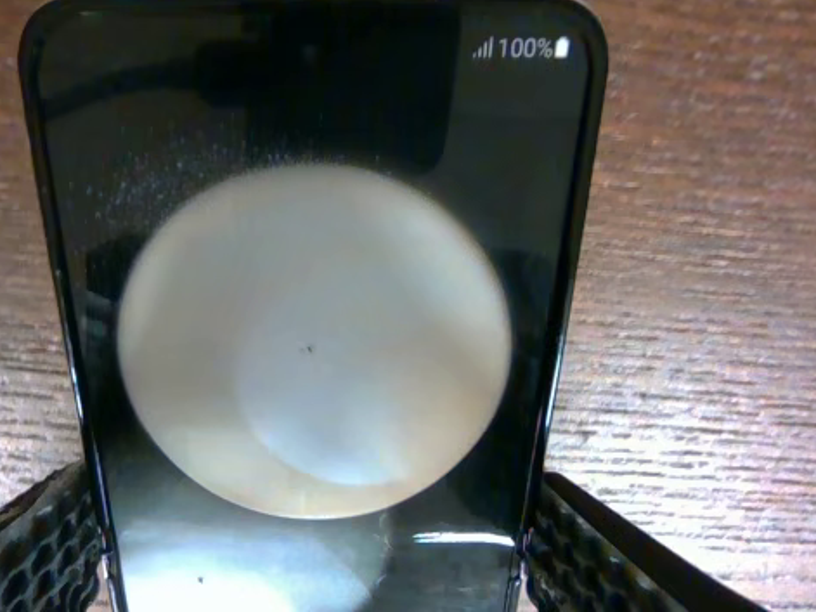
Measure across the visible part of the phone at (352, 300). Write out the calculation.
Actual span ≈ 7.1 cm
Endpoints: (58, 300), (569, 300)
Apparent span = 569 - 58 = 511 px
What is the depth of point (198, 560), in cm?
9.1
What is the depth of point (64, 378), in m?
0.09
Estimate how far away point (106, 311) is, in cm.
7.6
